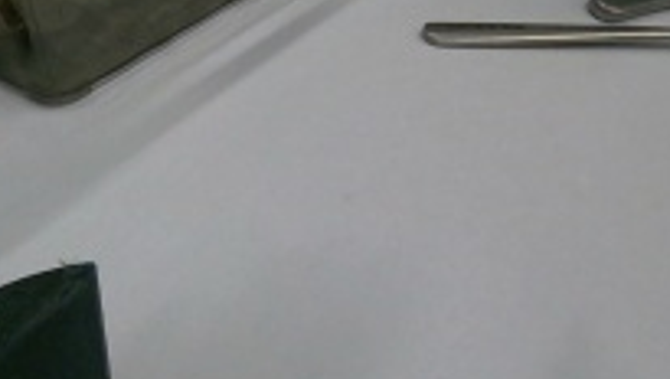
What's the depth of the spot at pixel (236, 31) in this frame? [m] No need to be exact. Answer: Roughly 0.26 meters.
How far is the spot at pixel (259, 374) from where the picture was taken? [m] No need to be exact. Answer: The spot at pixel (259, 374) sits about 0.16 meters away.
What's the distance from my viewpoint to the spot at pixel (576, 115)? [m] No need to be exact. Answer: Estimated at 0.24 meters.
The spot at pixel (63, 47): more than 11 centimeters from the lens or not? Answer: yes
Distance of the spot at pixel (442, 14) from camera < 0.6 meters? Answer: yes
